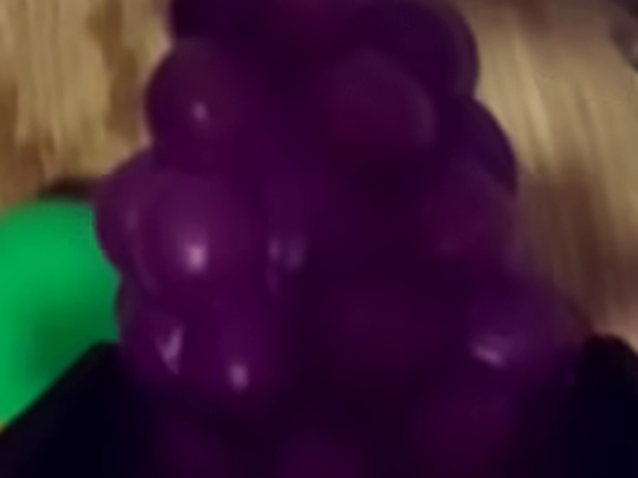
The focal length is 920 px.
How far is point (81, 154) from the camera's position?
264 mm

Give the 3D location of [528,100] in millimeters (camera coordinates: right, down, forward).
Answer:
(60, -40, 257)

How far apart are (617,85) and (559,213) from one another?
0.041m

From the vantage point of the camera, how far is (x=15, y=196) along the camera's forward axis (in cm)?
26.5

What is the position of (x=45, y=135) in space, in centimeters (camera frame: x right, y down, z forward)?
(-8.2, -3.0, 26.4)

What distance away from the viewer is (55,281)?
0.213 meters

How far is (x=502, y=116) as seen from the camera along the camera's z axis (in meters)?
0.259

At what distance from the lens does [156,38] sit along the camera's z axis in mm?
262

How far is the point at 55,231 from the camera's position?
8.48 inches

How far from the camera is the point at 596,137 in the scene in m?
0.254

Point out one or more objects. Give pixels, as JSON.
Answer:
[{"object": "grapes", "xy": [328, 241]}]

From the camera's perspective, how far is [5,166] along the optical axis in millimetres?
265
